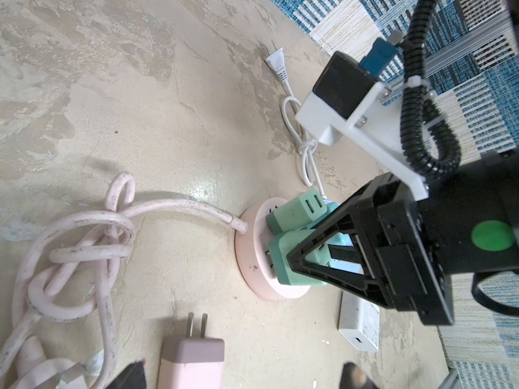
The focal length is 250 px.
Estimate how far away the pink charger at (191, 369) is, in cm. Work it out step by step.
True size ≈ 4.4 cm
Edge pixels: (160, 366), (222, 373)
Apparent size = √((222 - 160)² + (373 - 366)²) = 62 px
Depth = focal length · true size / apparent size = 250 · 4.4 / 62 = 17.7 cm
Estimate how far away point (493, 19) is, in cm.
61.2
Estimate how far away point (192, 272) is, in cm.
21.9
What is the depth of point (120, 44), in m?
0.236
